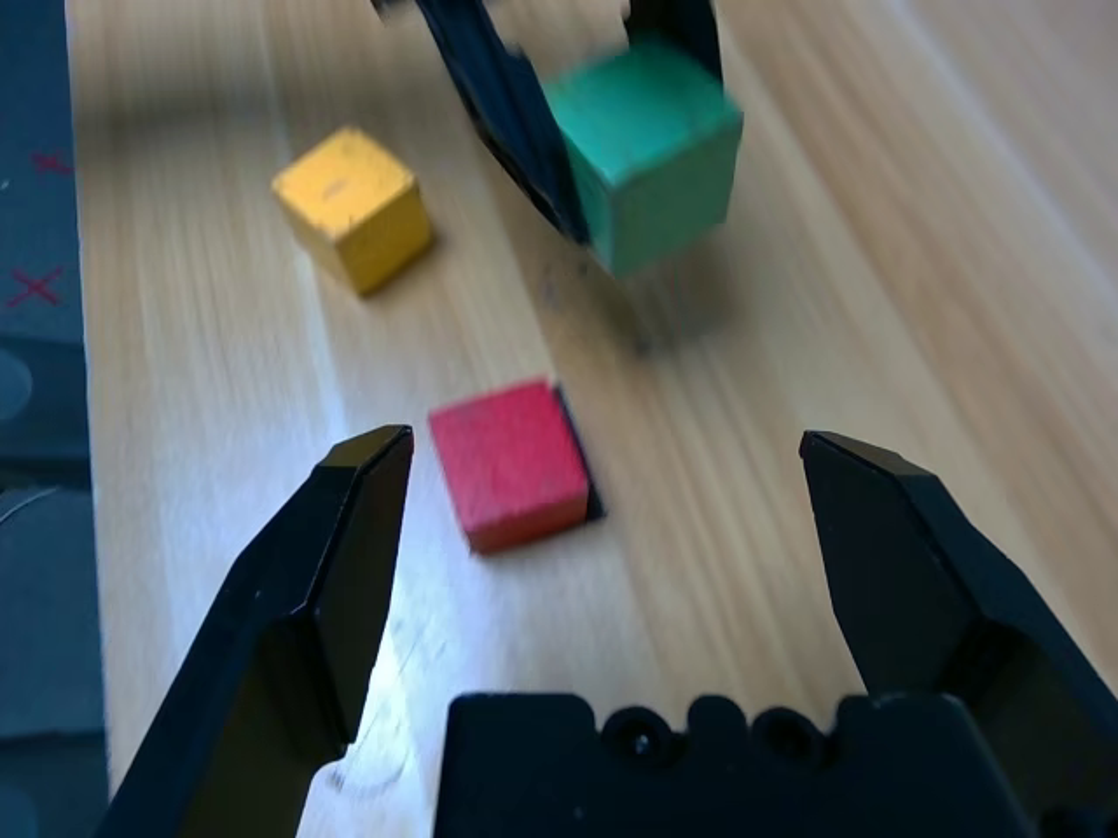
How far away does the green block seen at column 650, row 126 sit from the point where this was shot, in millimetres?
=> approx. 180 mm
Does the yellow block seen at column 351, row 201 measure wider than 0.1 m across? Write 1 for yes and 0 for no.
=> 0
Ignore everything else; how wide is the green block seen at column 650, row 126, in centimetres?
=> approx. 4.6 cm
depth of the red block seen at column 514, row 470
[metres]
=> approx. 0.212 m
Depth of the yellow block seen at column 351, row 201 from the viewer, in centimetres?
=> approx. 25.9 cm
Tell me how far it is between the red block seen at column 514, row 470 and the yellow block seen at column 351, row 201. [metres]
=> approx. 0.126 m
